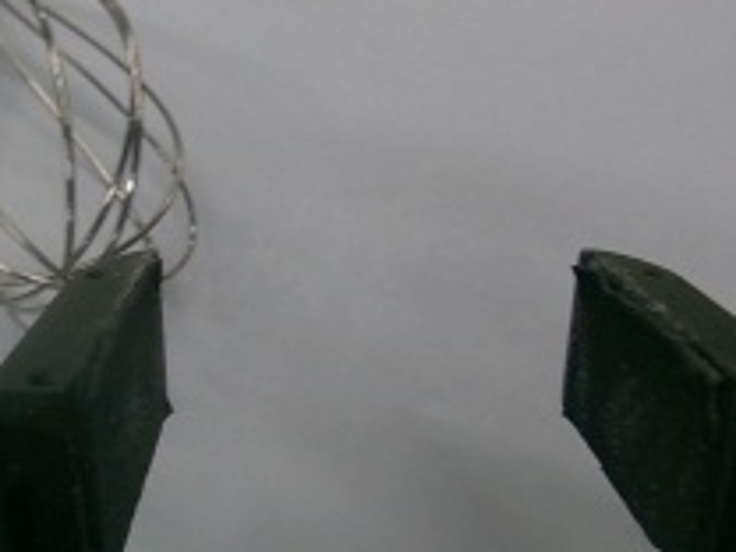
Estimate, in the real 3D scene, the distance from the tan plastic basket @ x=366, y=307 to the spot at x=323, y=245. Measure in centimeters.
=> not visible
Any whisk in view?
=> yes
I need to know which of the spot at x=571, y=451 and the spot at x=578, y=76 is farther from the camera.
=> the spot at x=578, y=76
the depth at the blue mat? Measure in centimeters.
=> not in view
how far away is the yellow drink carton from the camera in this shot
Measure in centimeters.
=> can't see any yellow drink carton
